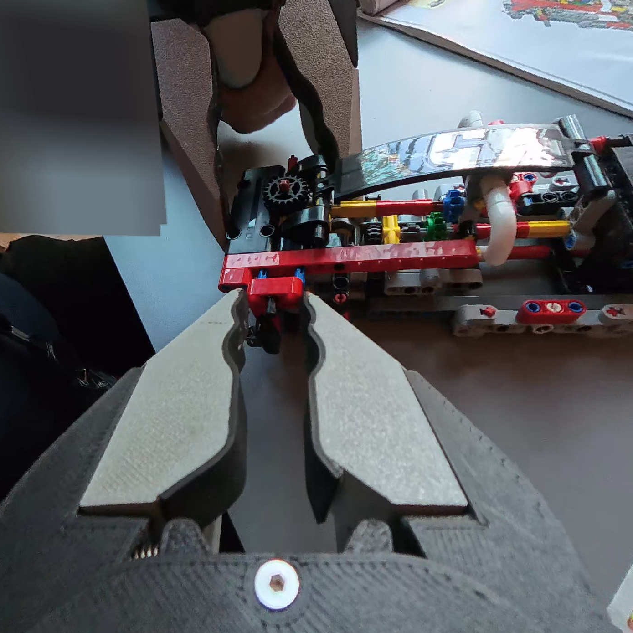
Q1. What is the range offset of the toy car chassis at pixel (x=453, y=226) behind the small red brick at pixel (x=275, y=287)? Roughly is fine.
A1. Approx. 3 centimeters

Q2. I'm checking: pixel (x=200, y=65) further than 30 centimeters from the camera? Write 1 for yes and 0 for no.
A2. 0

Q3. What's the distance to the open booklet at pixel (x=548, y=37) from the camera position? Roughly is fine.
A3. Approx. 31 centimeters

